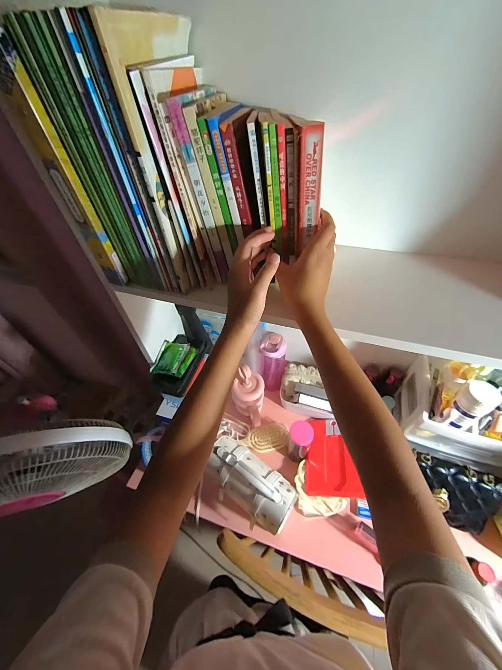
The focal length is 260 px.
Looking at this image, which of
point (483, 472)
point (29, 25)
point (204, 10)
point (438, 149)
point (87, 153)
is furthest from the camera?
point (483, 472)

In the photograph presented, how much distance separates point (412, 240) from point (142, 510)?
0.599m

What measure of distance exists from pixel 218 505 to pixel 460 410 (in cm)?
58.3

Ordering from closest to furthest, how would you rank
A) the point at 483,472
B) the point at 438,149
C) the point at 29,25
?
the point at 29,25 → the point at 438,149 → the point at 483,472

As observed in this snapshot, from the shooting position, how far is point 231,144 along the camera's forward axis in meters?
0.304

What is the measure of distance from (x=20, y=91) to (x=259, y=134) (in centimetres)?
24.3

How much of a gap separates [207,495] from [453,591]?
59.8 centimetres

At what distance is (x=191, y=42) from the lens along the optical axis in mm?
370

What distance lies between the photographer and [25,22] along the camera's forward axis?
0.735 ft

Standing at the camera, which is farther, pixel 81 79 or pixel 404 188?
pixel 404 188

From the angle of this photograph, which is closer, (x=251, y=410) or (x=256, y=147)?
(x=256, y=147)

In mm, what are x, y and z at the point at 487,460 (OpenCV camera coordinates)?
(514, 273, 576)

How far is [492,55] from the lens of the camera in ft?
1.159

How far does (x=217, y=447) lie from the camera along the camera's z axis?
0.562m

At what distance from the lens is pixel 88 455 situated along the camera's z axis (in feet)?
1.794

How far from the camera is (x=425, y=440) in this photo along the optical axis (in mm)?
605

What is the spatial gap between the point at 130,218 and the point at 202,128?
13.9cm

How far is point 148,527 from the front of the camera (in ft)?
0.905

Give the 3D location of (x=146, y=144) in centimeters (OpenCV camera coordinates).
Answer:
(-11.4, -20.7, 28.3)

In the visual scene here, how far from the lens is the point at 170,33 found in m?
0.315

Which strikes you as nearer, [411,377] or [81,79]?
[81,79]

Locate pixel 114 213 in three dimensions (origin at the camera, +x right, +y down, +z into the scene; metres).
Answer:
(-0.185, -0.163, 0.351)

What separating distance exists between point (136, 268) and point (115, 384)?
1195 millimetres
